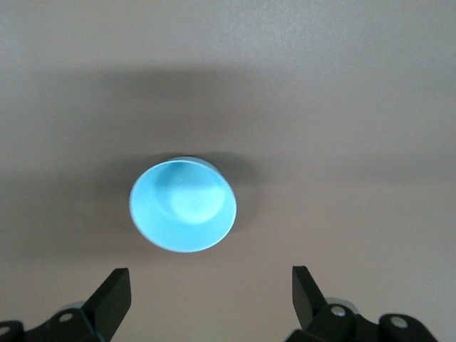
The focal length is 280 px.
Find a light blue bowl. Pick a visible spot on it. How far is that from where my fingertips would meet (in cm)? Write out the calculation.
Where the fingertips would meet: pixel (211, 272), depth ≈ 16.4 cm
Light blue bowl: pixel (183, 206), depth ≈ 35.9 cm
Ahead = object depth − fingertip depth = 35.9 − 16.4 = 19.5 cm
Right of the fingertips ≈ -4.9 cm
Down from the fingertips ≈ -1.4 cm
Distance = √(ahead² + right² + down²) = √(19.5² + (-4.9)² + (-1.4)²) = 20.2 cm
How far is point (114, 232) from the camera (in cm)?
37.9
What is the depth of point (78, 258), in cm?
39.6
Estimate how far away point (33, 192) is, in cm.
35.5
